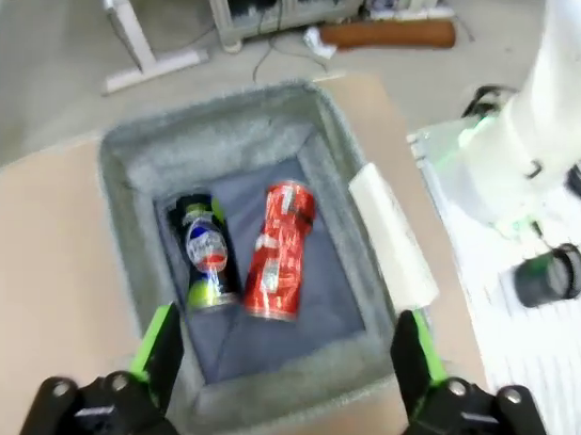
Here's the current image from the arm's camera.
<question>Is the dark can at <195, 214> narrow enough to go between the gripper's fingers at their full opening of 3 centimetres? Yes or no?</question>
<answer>No</answer>
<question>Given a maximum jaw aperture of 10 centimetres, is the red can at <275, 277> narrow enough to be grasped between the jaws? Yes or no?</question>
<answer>Yes</answer>
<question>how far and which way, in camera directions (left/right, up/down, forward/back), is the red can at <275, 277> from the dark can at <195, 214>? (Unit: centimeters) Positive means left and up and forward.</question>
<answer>(-7.2, -5.5, -1.8)</answer>
